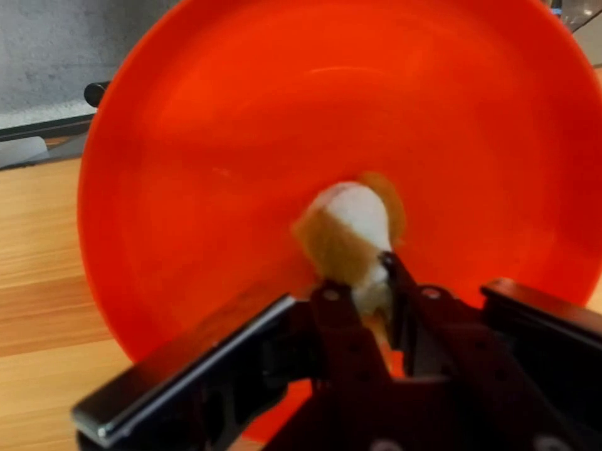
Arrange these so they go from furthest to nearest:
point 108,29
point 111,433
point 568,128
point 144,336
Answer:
point 108,29 > point 144,336 > point 568,128 > point 111,433

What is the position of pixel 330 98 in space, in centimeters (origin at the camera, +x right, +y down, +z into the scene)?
(1.0, -4.3, 15.6)

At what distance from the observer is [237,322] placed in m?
0.113

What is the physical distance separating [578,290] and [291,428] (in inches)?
4.82

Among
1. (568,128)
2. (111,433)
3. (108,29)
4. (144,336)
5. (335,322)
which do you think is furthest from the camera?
(108,29)

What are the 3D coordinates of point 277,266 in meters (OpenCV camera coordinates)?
(-0.009, 0.016, 0.175)

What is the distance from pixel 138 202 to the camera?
0.525 ft

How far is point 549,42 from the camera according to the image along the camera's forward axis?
137mm

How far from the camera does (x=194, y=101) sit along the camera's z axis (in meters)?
0.152

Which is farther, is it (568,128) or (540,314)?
(568,128)

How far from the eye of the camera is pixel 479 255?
6.84 inches

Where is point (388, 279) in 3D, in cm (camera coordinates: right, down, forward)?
(2.6, 1.6, 14.0)

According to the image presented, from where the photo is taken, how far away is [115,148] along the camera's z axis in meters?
0.152

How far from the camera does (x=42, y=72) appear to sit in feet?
2.159

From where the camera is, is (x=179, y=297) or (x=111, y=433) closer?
(x=111, y=433)

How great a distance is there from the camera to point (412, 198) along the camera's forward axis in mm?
169

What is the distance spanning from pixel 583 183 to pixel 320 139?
87 millimetres

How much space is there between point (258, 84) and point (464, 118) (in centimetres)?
7.1

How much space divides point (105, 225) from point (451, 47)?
0.428ft

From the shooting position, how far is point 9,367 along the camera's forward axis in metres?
0.187

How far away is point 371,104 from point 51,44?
0.659 metres

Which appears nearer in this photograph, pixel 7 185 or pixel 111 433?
pixel 111 433

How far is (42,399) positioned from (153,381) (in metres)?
0.136
